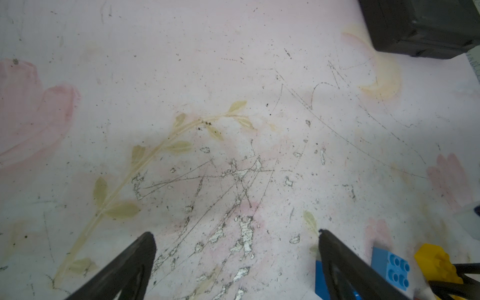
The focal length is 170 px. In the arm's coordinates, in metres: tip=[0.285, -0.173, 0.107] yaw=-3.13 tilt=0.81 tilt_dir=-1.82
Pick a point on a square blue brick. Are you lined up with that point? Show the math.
Square blue brick: at (390, 266)
Where the gripper would land, going straight down: (214, 222)
Offset right in the image ≈ 0.214 m
Offset up in the image ≈ -0.051 m
Image right, in the arm's axes = (cos(yaw), sin(yaw)) = (cos(-3.13), sin(-3.13)) = (-1.000, -0.012)
Image up, in the arm's axes = (-sin(yaw), cos(yaw)) = (0.012, -1.000)
Move = offset right · image right + offset up · image up = 0.214 · (-1.000, -0.012) + (-0.051) · (0.012, -1.000) = (-0.215, 0.048) m
New position = tip + move = (0.285, -0.173) + (-0.215, 0.048) = (0.070, -0.125) m
Length of the move = √((-0.215)² + 0.048²) = 0.220 m
Lined up (within 0.02 m)? 0.220 ≥ 0.02, so no
